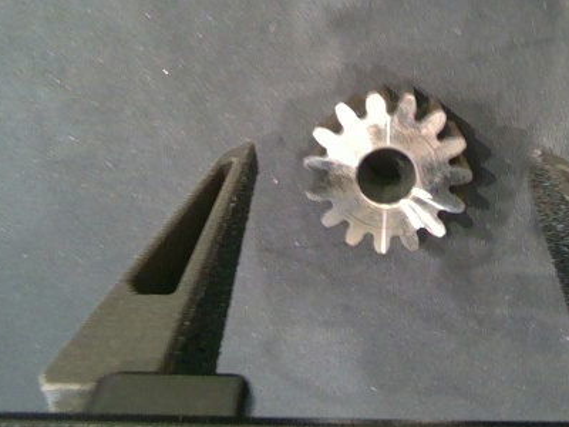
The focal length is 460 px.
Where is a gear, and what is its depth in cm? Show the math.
Location: (371, 195)
Edge pixels: (319, 177), (466, 163)
Apparent size = sqrt((466 - 319)^2 + (177 - 163)^2) = 148 px
Real size: about 3.7 cm
Depth = focal length * real size / apparent size = 460 * 3.7 / 148 = 11.5 cm
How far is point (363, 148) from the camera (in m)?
0.113
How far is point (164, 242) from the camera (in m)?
0.089
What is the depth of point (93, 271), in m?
0.161
